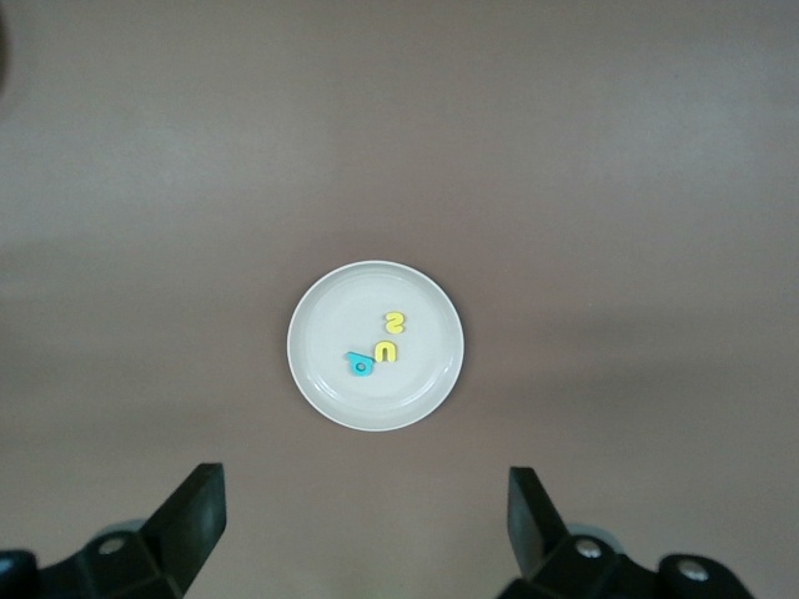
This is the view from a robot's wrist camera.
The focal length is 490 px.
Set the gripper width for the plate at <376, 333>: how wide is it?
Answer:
19.9 cm, roughly.
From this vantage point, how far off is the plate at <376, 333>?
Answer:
That's 56.0 cm.
